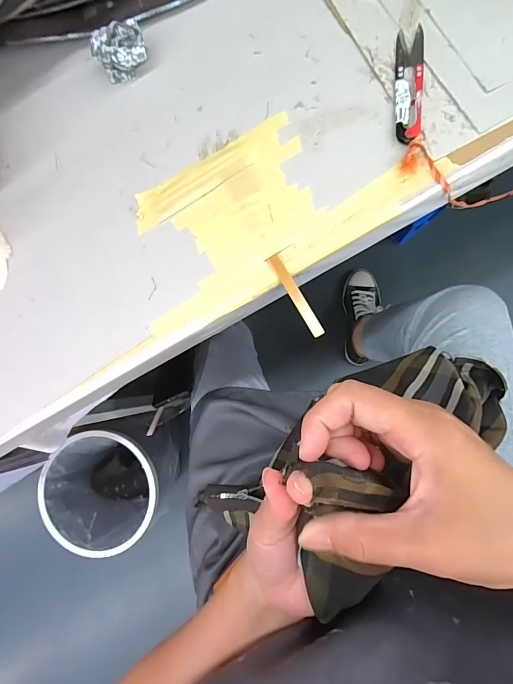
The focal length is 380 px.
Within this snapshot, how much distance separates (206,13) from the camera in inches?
13.97

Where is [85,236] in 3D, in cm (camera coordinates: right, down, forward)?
(-15.9, -9.8, 35.0)

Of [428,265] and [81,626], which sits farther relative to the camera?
[81,626]

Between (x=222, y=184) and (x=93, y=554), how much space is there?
2.576ft

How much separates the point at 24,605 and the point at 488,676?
1.641 m

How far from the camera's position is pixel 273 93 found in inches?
13.44

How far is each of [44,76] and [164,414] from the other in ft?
1.528

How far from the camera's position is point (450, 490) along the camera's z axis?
161 millimetres

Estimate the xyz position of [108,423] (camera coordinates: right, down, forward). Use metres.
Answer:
(-0.288, 0.159, 0.734)

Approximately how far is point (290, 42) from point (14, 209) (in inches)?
11.94

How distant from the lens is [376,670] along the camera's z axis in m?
0.187

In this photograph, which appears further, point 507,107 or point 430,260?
point 430,260

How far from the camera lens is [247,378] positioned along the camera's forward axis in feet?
2.012

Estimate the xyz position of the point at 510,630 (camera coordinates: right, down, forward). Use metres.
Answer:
(0.131, 0.149, 0.195)

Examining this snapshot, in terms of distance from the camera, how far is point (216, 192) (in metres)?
0.338

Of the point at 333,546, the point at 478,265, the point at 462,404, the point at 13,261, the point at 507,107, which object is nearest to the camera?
the point at 333,546

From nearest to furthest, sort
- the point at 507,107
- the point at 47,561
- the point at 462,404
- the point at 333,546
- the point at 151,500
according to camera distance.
the point at 333,546, the point at 462,404, the point at 507,107, the point at 151,500, the point at 47,561

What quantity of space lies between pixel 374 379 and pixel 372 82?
257 millimetres

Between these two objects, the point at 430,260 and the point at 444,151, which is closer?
the point at 444,151

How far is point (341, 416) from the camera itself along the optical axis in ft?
0.589

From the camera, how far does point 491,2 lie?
318 mm

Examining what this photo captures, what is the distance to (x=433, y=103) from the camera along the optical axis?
1.041ft

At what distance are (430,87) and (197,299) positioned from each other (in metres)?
0.268
